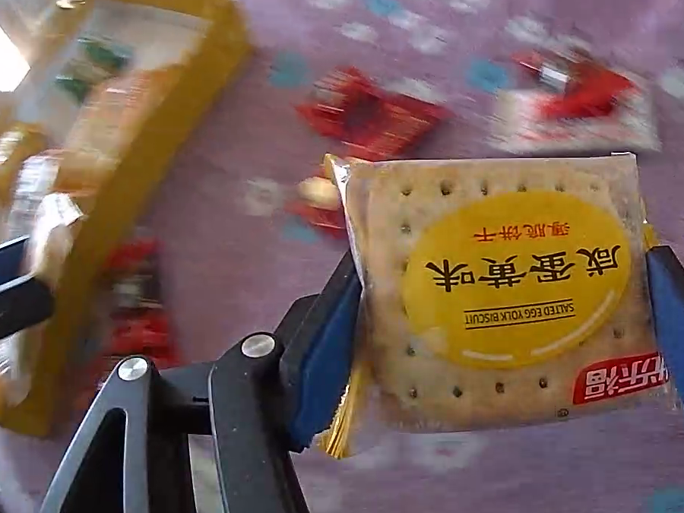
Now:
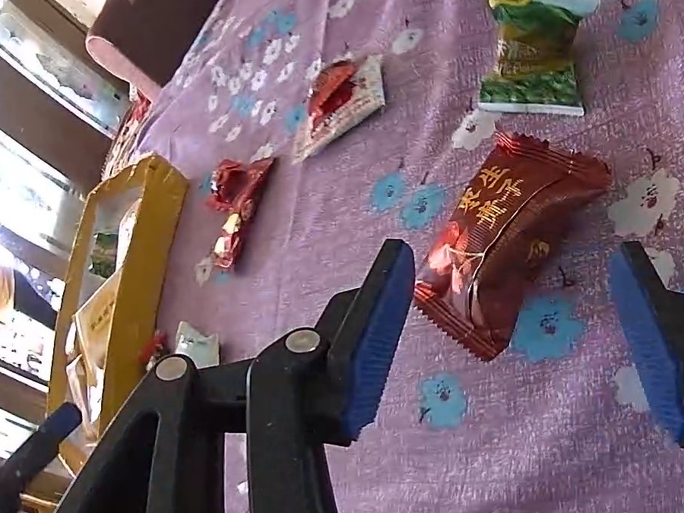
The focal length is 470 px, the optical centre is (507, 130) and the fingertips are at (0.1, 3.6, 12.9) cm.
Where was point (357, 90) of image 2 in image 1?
[622, 110]
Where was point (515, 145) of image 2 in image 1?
out of view
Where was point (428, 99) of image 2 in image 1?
out of view
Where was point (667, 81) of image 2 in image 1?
out of view
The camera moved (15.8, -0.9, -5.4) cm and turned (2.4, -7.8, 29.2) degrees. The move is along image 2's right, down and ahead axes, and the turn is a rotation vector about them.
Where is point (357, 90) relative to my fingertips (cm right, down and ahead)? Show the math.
In image 1: (622, 110)
Lens distortion: small
Without the rotation = (622, 110) rotated by (-2.4, 7.8, -29.2) degrees = (668, 57)
Disparity in x = 668 − 357 = 311 px
Pixels from centre = 668 − 507 = 161 px
Depth = (focal length × move right − pixels from centre × move ahead) / disparity = (470 × 15.8 − 161 × (-5.4)) / 311 = (7426 − (-869.4)) / 311 = 8295.4 / 311 = 26.7 cm
Right of the camera ≈ -8.8 cm
Down from the camera ≈ -2.4 cm
Offset = (right, down, depth) − fingertips = (-8.8, -2.4, 26.7) − (0.1, 3.6, 12.9) = (-8.9, -6.0, 13.8) cm
Between the fingers? no
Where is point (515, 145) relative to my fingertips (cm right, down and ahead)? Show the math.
In image 1: out of view, so can't triangulate
Depth by eye ≈ 16.0 cm
Right of the camera = (x − centre x) × depth / focal length = (515 − 507) × 16.0 / 470 = 0.3 cm
Down from the camera = (y − centre y) × depth / focal length = (145 − 130) × 16.0 / 470 = 0.5 cm
Offset = (right, down, depth) − fingertips = (0.3, 0.5, 16.0) − (0.1, 3.6, 12.9) = (0.2, -3.1, 3.1) cm
Between the fingers? no
